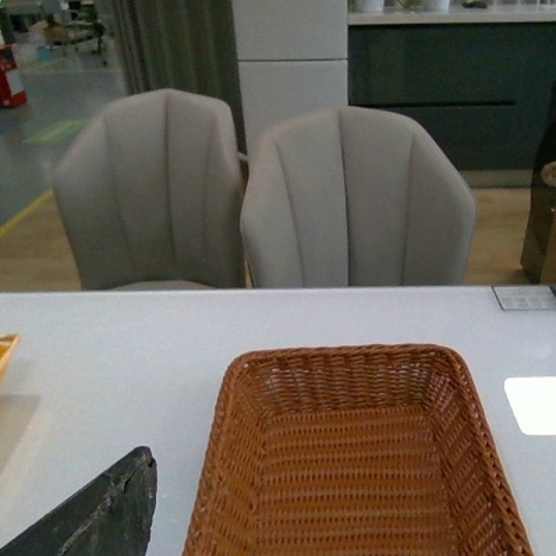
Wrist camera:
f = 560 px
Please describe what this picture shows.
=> An empty brown woven basket rests on a white table, with two grey upholstered chairs behind it and a dark gripper part at the lower left.
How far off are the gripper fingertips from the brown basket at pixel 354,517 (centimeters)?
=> Distance is 40.0cm.
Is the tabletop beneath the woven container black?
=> No, the tabletop is white.
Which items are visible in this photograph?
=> Basket, table, two chairs, cabinets, curtain
